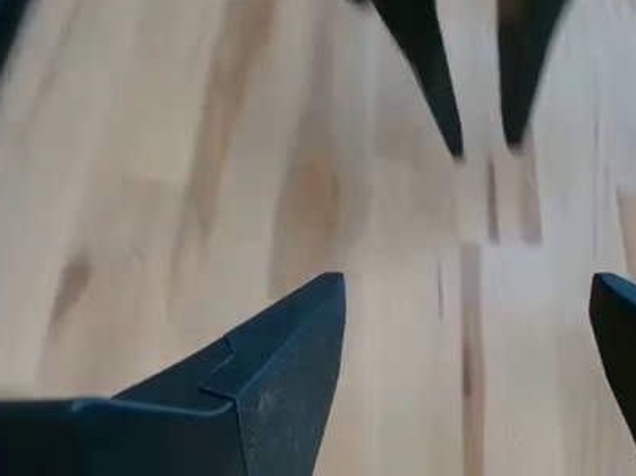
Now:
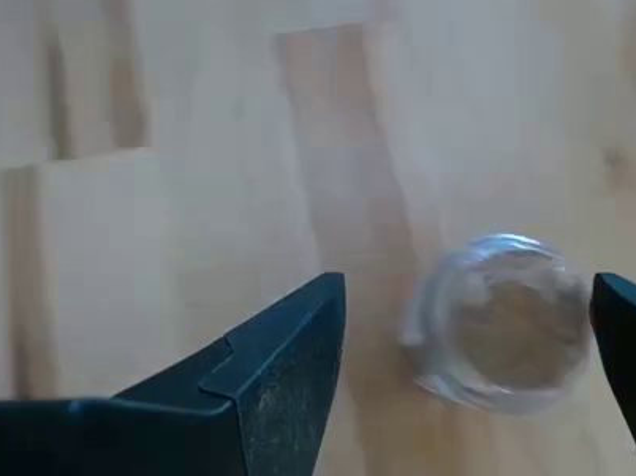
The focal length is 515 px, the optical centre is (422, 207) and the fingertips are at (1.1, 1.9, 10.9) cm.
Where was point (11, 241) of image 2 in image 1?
[464, 288]
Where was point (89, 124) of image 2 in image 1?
[508, 225]
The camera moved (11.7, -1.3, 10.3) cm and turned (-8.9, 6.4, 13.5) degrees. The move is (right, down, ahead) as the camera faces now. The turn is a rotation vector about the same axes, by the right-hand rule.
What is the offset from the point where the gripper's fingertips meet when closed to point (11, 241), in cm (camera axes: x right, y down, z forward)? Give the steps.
Same point in image 1: (464, 288)
Lens distortion: small
Without the rotation = (464, 288) rotated by (8.9, -6.4, -13.5) degrees = (415, 203)
Shift in x = 415 − 11 = 404 px
Pixels from centre = 415 − 422 = -7 px
Depth = (focal length × move right − pixels from centre × move ahead) ÷ shift = (515 × 11.7 − (-7) × 10.3) ÷ 404 = (6025.5 − (-72.1)) ÷ 404 = 6097.6 ÷ 404 = 15.1 cm
Right of the camera = (x − centre x) × depth ÷ focal length = (11 − 422) × 15.1 ÷ 515 = -12.1 cm
Down from the camera = (y − centre y) × depth ÷ focal length = (241 − 207) × 15.1 ÷ 515 = 1.0 cm
Offset = (right, down, depth) − fingertips = (-12.1, 1.0, 15.1) − (1.1, 1.9, 10.9) = (-13.2, -0.9, 4.2) cm
Between the fingers? no
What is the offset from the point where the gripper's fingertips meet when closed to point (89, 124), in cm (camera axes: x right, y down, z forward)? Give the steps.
Same point in image 1: (508, 225)
Lens distortion: small
Without the rotation = (508, 225) rotated by (8.9, -6.4, -13.5) degrees = (443, 132)
Shift in x = 443 − 89 = 354 px
Pixels from centre = 443 − 422 = 21 px
Depth = (focal length × move right − pixels from centre × move ahead) ÷ shift = (515 × 11.7 − 21 × 10.3) ÷ 354 = (6025.5 − 216.3) ÷ 354 = 5809.2 ÷ 354 = 16.4 cm
Right of the camera = (x − centre x) × depth ÷ focal length = (89 − 422) × 16.4 ÷ 515 = -10.6 cm
Down from the camera = (y − centre y) × depth ÷ focal length = (124 − 207) × 16.4 ÷ 515 = -2.6 cm
Offset = (right, down, depth) − fingertips = (-10.6, -2.6, 16.4) − (1.1, 1.9, 10.9) = (-11.7, -4.5, 5.5) cm
Between the fingers? no
